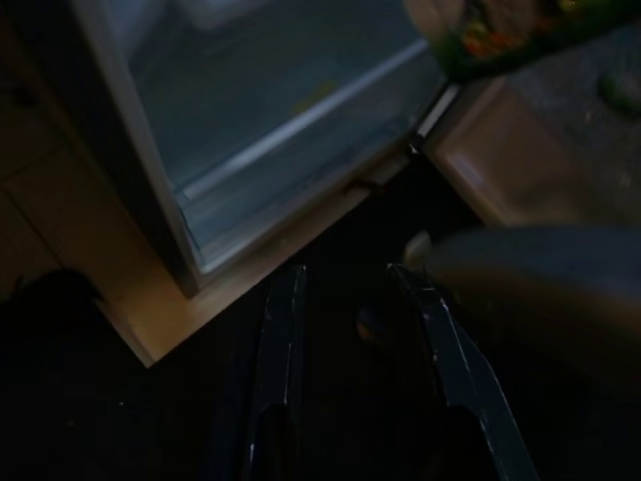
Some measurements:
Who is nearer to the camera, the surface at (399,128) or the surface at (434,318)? The surface at (434,318)
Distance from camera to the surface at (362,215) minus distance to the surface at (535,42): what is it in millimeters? ~568 mm
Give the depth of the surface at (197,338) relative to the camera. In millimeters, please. ~645 mm
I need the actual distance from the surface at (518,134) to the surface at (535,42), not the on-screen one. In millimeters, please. ~374 mm
